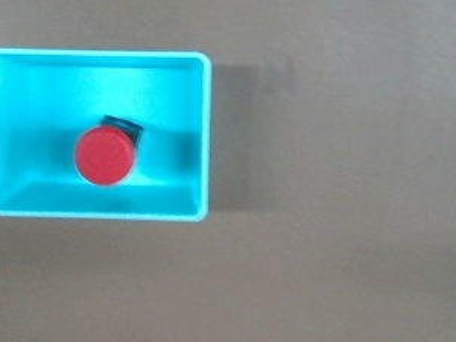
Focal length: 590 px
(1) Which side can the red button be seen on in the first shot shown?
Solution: Left.
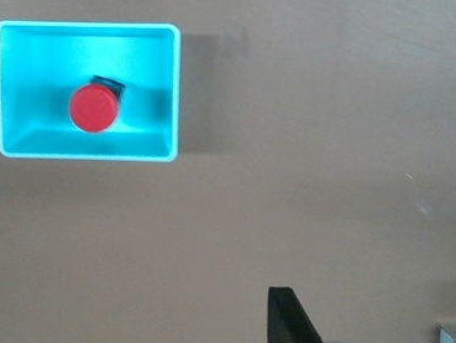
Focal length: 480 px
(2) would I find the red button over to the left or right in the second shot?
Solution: Left.
